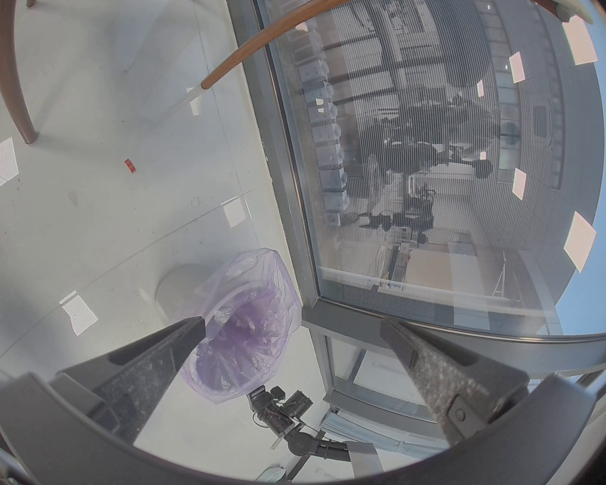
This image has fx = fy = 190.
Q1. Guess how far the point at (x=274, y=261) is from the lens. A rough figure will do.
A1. approximately 14in

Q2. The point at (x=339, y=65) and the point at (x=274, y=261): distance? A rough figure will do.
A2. approximately 24in

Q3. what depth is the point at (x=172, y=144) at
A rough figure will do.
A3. approximately 14in

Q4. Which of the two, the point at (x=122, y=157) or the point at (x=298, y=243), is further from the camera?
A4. the point at (x=298, y=243)

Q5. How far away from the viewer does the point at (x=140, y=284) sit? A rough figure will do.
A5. approximately 13in

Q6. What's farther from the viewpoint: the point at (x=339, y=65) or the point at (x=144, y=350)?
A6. the point at (x=339, y=65)

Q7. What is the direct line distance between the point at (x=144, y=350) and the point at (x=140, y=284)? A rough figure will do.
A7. approximately 17in

